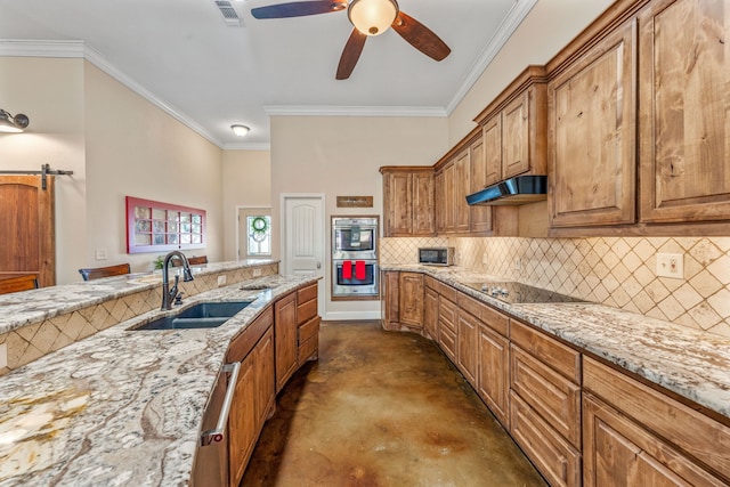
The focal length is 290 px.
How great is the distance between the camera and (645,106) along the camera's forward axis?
125cm

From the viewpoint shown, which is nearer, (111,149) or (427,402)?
(427,402)

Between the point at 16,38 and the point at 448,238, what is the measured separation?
5.55m

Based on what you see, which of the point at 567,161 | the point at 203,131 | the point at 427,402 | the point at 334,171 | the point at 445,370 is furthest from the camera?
the point at 203,131

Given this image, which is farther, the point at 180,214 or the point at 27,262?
the point at 180,214

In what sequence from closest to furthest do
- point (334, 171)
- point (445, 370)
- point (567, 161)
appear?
point (567, 161) → point (445, 370) → point (334, 171)

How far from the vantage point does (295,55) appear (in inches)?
132

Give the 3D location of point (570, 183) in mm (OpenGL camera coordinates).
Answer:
(1195, 351, -1691)

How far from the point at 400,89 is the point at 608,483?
431cm

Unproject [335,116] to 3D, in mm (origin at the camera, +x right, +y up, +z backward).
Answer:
(-467, 2032, -4676)

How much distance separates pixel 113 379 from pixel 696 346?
6.94 feet

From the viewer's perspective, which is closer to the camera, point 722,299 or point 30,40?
point 722,299

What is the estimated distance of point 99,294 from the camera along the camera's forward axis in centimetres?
145

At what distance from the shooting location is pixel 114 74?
357 cm

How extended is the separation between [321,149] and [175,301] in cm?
339

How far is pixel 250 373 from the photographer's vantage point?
1.63m

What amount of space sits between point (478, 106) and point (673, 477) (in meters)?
3.62

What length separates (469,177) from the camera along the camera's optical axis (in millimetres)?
3037

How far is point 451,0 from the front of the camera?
2545 millimetres

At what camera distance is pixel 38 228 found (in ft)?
10.2

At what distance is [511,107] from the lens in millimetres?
2137

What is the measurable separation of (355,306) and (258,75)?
351 cm

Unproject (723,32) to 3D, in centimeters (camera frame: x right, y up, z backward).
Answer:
(123, 72, -100)
